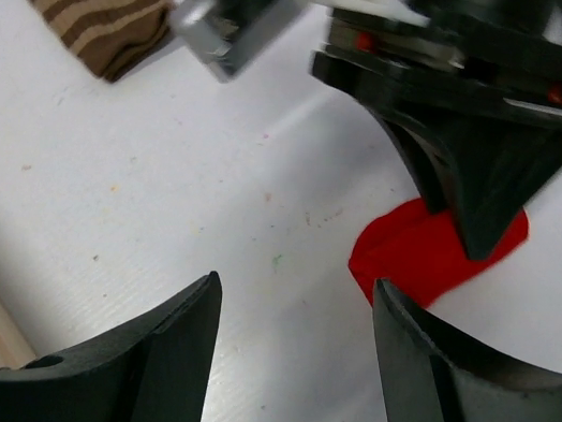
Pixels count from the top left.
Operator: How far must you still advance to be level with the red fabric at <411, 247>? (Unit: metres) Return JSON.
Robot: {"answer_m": 0.052}
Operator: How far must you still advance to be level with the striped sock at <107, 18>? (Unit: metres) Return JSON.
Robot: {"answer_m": 0.202}
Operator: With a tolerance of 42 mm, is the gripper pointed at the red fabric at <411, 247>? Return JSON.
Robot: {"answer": false}
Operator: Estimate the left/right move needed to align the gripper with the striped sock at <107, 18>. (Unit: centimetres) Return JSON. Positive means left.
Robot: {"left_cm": 13.2}
